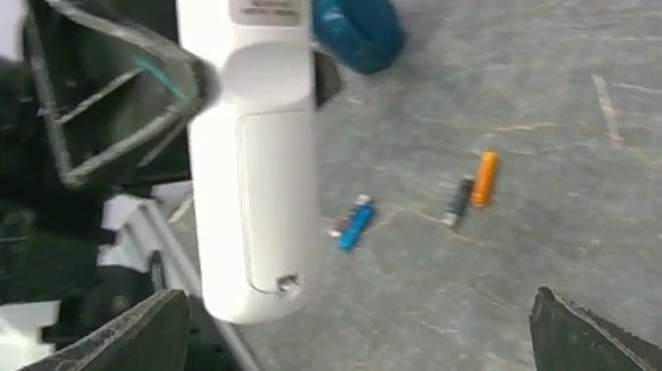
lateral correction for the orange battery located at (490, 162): 9.6 cm right
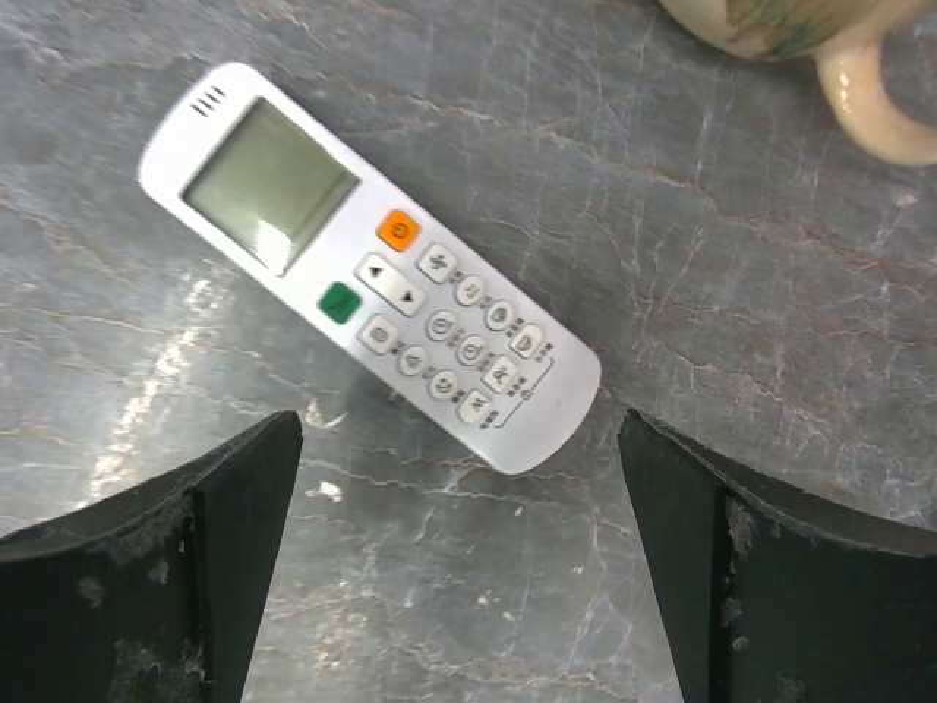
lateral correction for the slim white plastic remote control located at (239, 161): 6.1 cm left
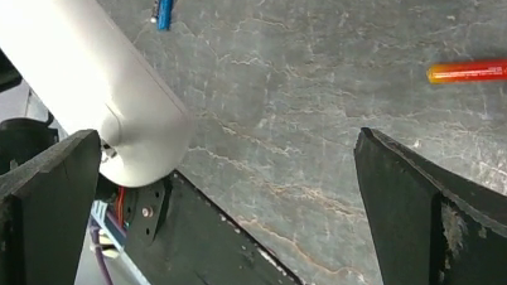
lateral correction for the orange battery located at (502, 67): 13.6 cm right
